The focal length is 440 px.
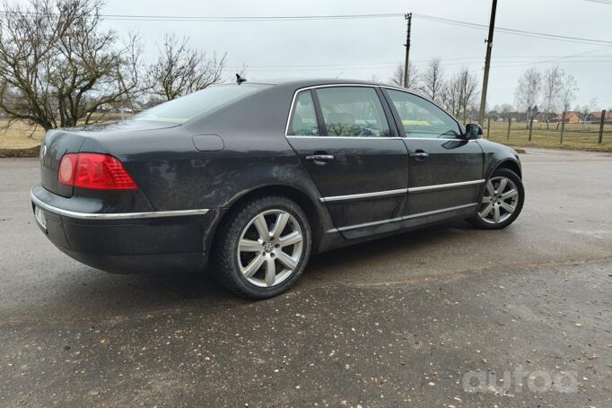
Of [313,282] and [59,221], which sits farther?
[313,282]

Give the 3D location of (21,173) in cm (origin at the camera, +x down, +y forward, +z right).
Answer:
(-68, 985, -631)

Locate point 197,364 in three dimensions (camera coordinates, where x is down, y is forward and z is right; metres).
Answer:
(0.82, 2.26, -0.55)

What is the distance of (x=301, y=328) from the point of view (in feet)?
8.63

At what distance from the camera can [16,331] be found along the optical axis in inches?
101

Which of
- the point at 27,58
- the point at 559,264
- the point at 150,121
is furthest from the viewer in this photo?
the point at 27,58

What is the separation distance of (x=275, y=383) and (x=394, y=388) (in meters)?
0.56

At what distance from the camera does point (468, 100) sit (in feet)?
118

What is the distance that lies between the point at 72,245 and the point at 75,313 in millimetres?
538

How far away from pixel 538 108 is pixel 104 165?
4035cm

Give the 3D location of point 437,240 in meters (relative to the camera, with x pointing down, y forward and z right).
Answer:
(0.38, 4.55, 1.35)

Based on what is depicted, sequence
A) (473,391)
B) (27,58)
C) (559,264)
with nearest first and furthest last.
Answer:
(473,391), (559,264), (27,58)

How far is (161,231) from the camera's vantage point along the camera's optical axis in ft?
8.48

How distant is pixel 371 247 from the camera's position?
430 cm

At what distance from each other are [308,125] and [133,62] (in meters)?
16.1

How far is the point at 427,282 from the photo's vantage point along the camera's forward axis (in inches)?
133

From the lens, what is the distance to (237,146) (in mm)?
2793

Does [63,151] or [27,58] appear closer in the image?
[63,151]

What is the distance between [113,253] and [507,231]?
4083 millimetres

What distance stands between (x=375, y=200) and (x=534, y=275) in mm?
1402

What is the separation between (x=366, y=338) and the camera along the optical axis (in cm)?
251

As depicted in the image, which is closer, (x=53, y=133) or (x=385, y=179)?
(x=53, y=133)

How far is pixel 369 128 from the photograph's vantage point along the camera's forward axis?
142 inches
